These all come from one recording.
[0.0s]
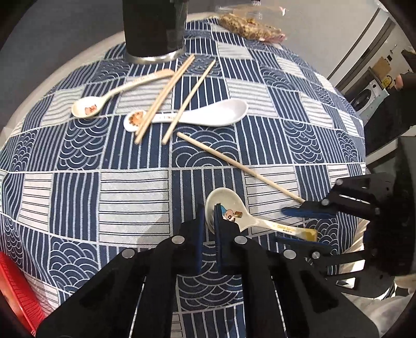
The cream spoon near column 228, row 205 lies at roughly 13.8 centimeters from the camera.
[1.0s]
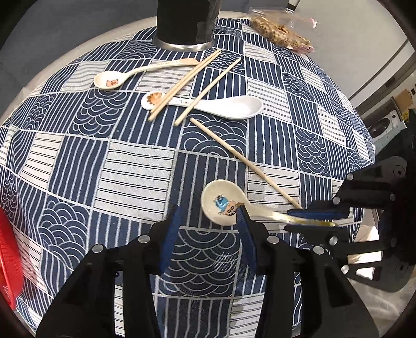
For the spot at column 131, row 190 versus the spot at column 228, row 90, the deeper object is the spot at column 228, row 90.
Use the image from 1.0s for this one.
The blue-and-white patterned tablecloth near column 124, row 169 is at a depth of 14.1 centimeters.
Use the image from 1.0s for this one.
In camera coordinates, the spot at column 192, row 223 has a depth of 13.9 centimeters.
